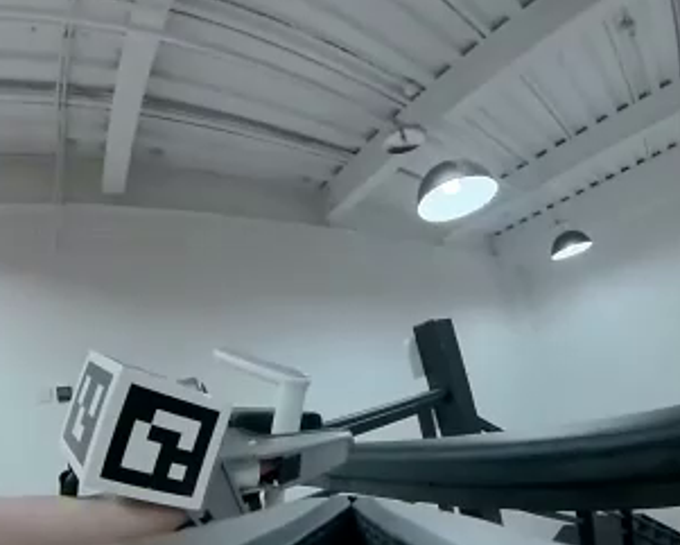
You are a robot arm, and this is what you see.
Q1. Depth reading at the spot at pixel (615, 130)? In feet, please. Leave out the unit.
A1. 9.4

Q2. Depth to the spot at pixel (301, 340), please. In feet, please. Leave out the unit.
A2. 8.9

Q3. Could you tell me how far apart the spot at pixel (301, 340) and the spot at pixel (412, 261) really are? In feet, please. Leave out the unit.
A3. 6.1

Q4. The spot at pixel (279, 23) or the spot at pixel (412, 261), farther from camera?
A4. spot at pixel (412, 261)

